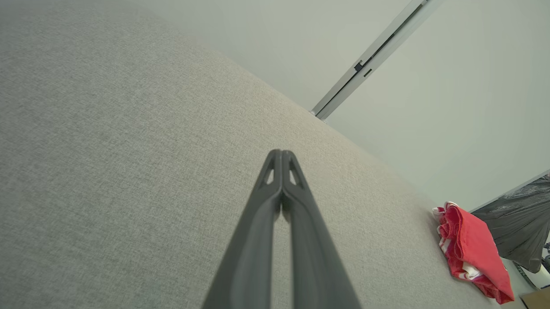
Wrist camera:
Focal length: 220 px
Q: Now determine: point (332, 26) or point (417, 123), which is farther from the camera?
A: point (417, 123)
Q: Between point (119, 5) and point (410, 32), which is nearer the lens?
A: point (119, 5)
Q: I'd like the distance from the camera to point (94, 44). Answer in cm. Digits only.
A: 24.9
Q: If you measured from the camera, would point (347, 241) or point (353, 193) be closer?
A: point (347, 241)
Q: I'm wondering how far point (410, 32) is from point (417, 123). Answer in cm. Digits only.
A: 36.7
Q: What's the distance between point (332, 26) and point (353, 193) (cm)? Digits only.
A: 58.7
Q: Please compute the straight-line distance between point (347, 241) and point (94, 44). Answer in cm. Digits only.
A: 40.8
